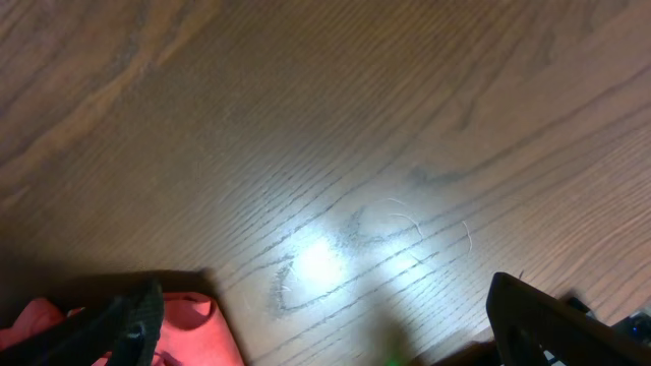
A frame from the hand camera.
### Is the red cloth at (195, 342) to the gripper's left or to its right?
That's left.

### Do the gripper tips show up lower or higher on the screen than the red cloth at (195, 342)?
In the photo, the gripper tips appear higher than the red cloth at (195, 342).

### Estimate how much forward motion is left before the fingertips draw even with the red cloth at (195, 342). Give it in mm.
Around 118 mm to go.

